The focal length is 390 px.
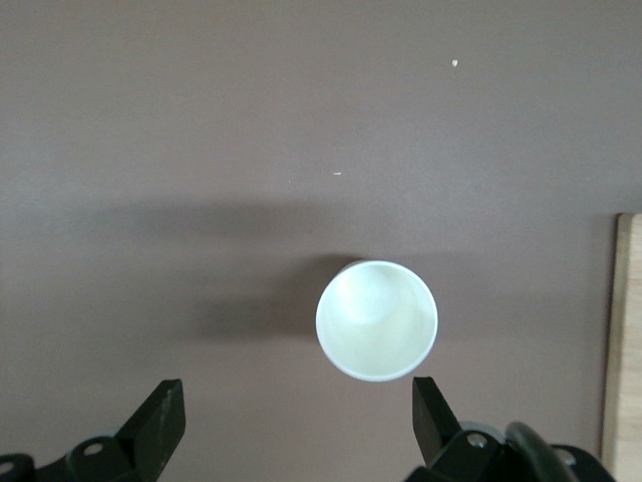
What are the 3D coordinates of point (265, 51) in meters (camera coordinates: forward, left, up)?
(0.308, 0.046, 0.152)

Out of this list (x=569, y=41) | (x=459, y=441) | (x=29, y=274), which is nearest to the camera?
(x=459, y=441)

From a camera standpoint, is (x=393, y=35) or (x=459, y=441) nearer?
(x=459, y=441)

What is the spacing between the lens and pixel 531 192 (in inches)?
12.28

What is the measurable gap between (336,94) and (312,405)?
0.852 feet

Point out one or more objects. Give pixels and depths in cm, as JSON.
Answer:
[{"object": "cup", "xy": [376, 318], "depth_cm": 31.6}]

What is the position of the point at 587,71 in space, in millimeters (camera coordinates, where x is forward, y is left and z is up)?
(302, -207, 134)

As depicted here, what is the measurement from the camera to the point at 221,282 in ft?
1.068

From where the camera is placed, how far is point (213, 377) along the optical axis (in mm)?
333

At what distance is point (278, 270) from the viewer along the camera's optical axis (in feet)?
1.061

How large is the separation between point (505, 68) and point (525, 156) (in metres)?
0.070

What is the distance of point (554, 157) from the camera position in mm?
309

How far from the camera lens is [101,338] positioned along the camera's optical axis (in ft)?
1.091

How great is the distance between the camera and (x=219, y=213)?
0.320 m

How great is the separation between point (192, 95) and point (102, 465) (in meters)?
0.282

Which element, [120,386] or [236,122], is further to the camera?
[120,386]

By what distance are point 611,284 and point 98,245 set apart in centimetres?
42.8

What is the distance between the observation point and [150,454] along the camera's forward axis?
4.75 inches
